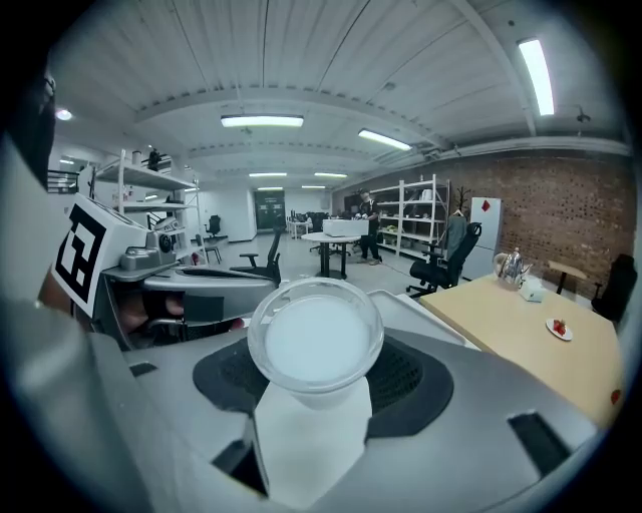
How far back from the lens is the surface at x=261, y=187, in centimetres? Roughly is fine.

591 cm

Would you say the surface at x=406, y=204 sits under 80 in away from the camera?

No

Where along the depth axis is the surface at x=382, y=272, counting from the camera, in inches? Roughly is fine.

110 in

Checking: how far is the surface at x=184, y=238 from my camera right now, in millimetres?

2558 mm

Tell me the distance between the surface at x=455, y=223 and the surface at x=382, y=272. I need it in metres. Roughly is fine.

1.69 m

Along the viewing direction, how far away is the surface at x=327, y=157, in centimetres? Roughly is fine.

415 cm

